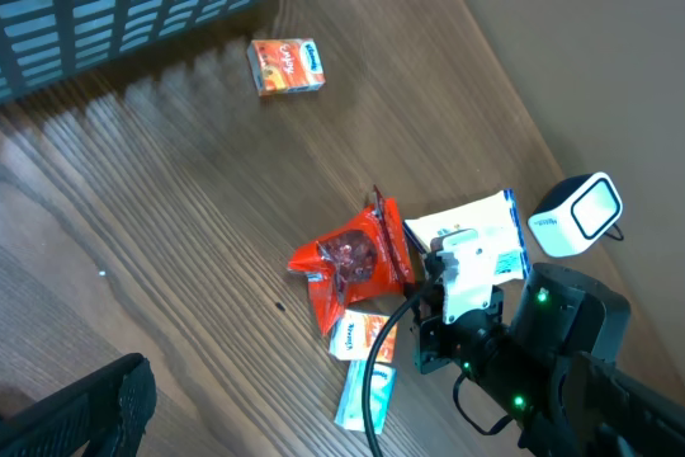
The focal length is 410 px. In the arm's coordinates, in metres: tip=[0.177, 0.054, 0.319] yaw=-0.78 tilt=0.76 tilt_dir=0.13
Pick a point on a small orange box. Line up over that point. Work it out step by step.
Small orange box: pixel (284, 59)
Going straight down, the gripper lands at: (177, 300)
Gap right in the image: about 0.088 m
Gap up in the image: about 0.253 m
Image right, in the arm's axes = (cos(yaw), sin(yaw)) = (cos(-0.78), sin(-0.78)) = (0.711, -0.703)
Image up, in the arm's axes = (-sin(yaw), cos(yaw)) = (0.703, 0.711)
Move = gap right * image right + gap up * image up = 0.088 * (0.711, -0.703) + 0.253 * (0.703, 0.711) = (0.240, 0.118) m
New position = tip + move = (0.177, 0.054) + (0.240, 0.118) = (0.417, 0.172) m
Length of the move = sqrt(0.240^2 + 0.118^2) = 0.267 m
Lined up to begin with (within 0.02 m)? 0.267 >= 0.02, so no
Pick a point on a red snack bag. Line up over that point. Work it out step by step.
Red snack bag: pixel (354, 260)
Going straight down, the gripper lands at: (177, 300)
Gap right in the image: about 0.166 m
Gap up in the image: about 0.041 m
Image right, in the arm's axes = (cos(yaw), sin(yaw)) = (cos(-0.78), sin(-0.78)) = (0.711, -0.703)
Image up, in the arm's axes = (-sin(yaw), cos(yaw)) = (0.703, 0.711)
Move = gap right * image right + gap up * image up = 0.166 * (0.711, -0.703) + 0.041 * (0.703, 0.711) = (0.147, -0.088) m
New position = tip + move = (0.177, 0.054) + (0.147, -0.088) = (0.324, -0.034) m
Length of the move = sqrt(0.147^2 + (-0.088)^2) = 0.171 m
Lined up to begin with (within 0.02 m)? 0.171 >= 0.02, so no
